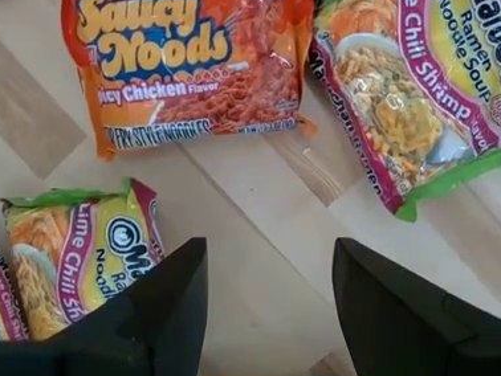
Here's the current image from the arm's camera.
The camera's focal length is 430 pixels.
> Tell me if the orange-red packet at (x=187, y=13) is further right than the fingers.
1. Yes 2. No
2.
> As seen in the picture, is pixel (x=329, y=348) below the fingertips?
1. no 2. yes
2.
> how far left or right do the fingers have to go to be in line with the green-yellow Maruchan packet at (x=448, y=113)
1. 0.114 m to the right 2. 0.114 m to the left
1.
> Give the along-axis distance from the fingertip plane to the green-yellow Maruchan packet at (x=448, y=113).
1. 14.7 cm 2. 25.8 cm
1.
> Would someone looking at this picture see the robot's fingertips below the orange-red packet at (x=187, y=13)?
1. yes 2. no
1.
